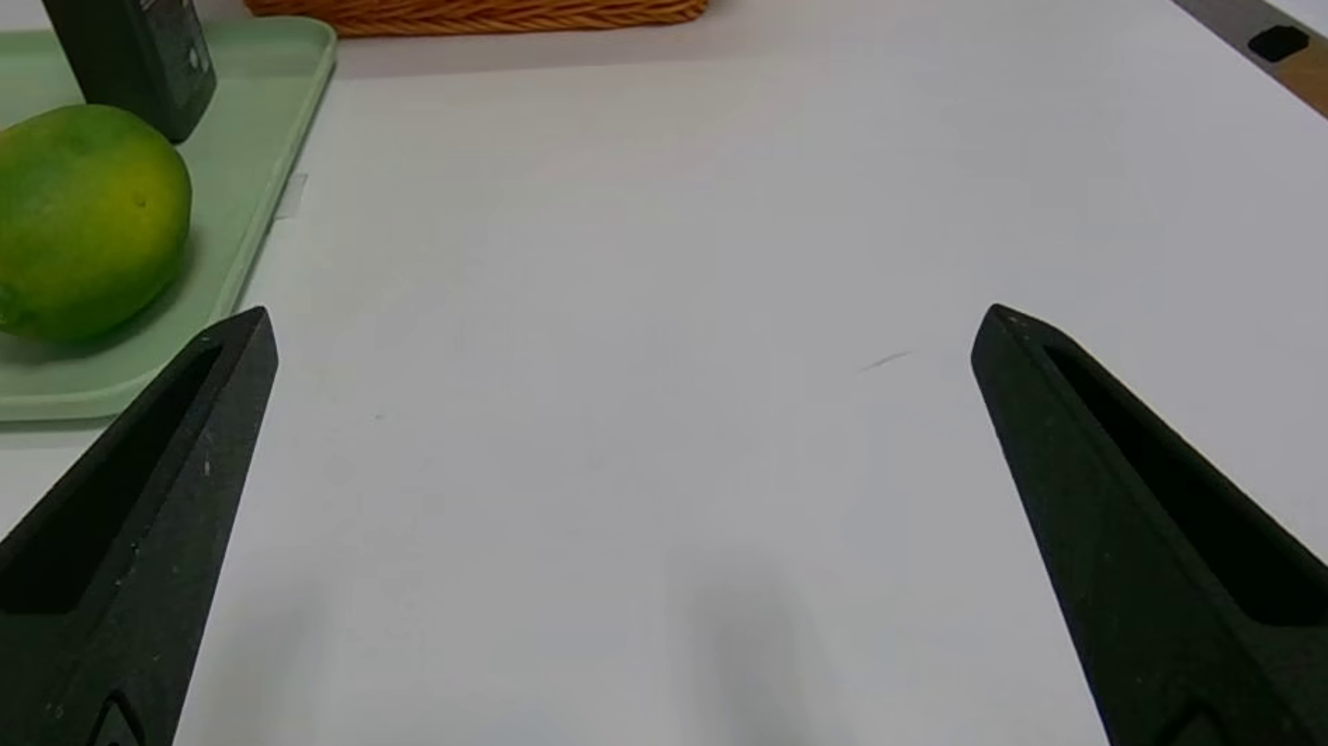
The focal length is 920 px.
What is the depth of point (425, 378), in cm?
26.1
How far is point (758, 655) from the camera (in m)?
0.19
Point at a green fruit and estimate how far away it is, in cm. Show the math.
Location: (63, 205)
Edges: (12, 126), (119, 324)
Span in the image = sqrt((119 - 12)**2 + (324 - 126)**2) = 225 px
Real span ~ 6.2 cm
Distance from the camera = focal length * real span / span in the image = 920 * 6.2 / 225 = 25.4 cm
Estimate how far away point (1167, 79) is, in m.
0.38
